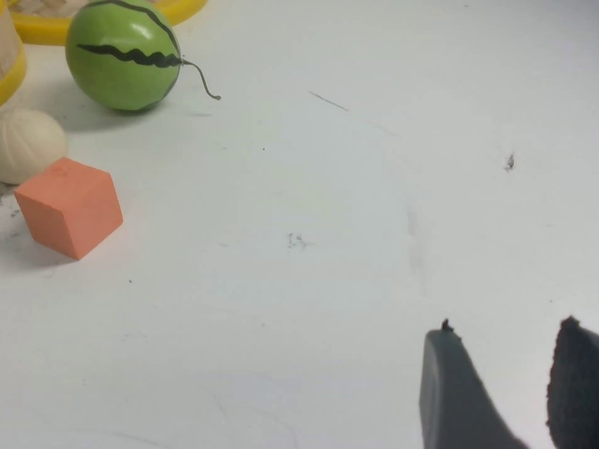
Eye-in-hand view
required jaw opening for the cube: 5.3cm.
